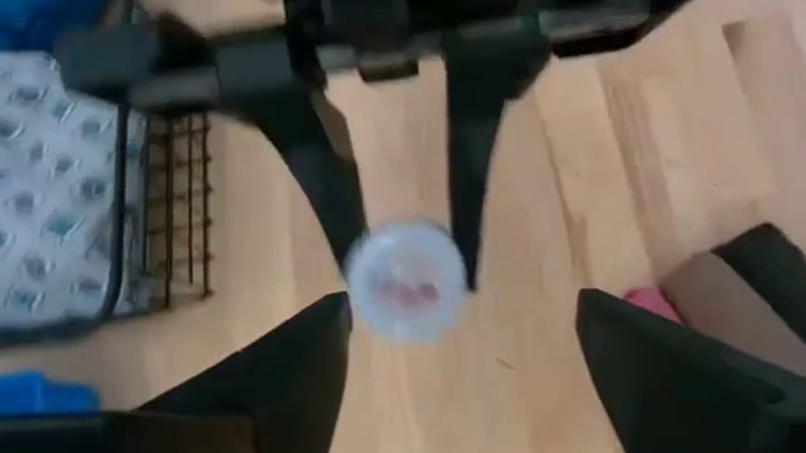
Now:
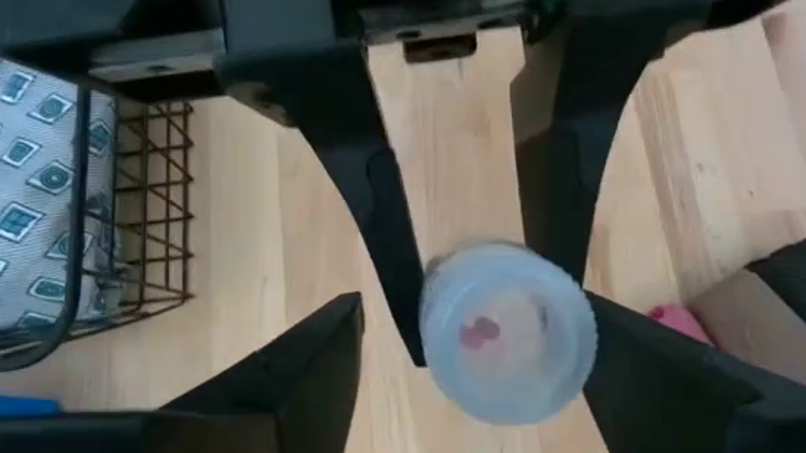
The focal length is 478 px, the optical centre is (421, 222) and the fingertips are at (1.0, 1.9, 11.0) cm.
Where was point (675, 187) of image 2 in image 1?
[646, 180]
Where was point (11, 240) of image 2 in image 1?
[57, 242]
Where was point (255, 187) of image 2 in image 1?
[267, 195]
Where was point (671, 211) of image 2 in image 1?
[642, 201]
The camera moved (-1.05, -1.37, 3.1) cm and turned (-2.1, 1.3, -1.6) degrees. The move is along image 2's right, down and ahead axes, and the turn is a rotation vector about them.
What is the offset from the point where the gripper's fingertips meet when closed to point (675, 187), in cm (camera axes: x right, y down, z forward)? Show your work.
Match in image 1: (646, 180)
Lens distortion: small
Without the rotation = (646, 180) rotated by (2.1, -1.3, 1.6) degrees = (635, 169)
Shift in x = 635 - 675 = -40 px
Pixels from centre = 635 - 421 = 214 px
Depth = (focal length * move right - pixels from centre * move ahead) / shift = (478 * (-1.05) - 214 * 3.1) / (-40) = (-501.9 - 663.4) / (-40) = -1165.3 / (-40) = 29.1 cm
Right of the camera ~ 15.7 cm
Down from the camera ~ -2.1 cm
Offset = (right, down, depth) - fingertips = (15.7, -2.1, 29.1) - (1.0, 1.9, 11.0) = (14.7, -4.0, 18.1) cm
If I closed now, would that point be between the fingertips? no
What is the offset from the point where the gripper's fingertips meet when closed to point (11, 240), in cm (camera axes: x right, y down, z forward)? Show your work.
Match in image 1: (57, 242)
Lens distortion: small
Without the rotation = (57, 242) rotated by (2.1, -1.3, 1.6) degrees = (40, 214)
Shift in x = 40 - 11 = 29 px
Pixels from centre = 40 - 421 = -381 px
Depth = (focal length * move right - pixels from centre * move ahead) / shift = (478 * (-1.05) - (-381) * 3.1) / 29 = (-501.9 - (-1181.1)) / 29 = 679.2 / 29 = 23.4 cm
Right of the camera ~ -20.4 cm
Down from the camera ~ 0.9 cm
Offset = (right, down, depth) - fingertips = (-20.4, 0.9, 23.4) - (1.0, 1.9, 11.0) = (-21.4, -1.0, 12.4) cm
If I closed now, would that point be between the fingertips? no
